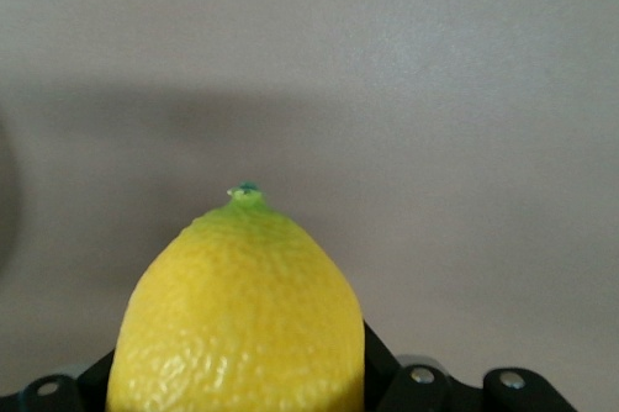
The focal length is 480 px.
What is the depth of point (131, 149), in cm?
29.4
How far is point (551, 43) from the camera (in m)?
0.271
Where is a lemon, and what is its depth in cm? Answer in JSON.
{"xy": [241, 343], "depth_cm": 9.6}
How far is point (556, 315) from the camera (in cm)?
29.5
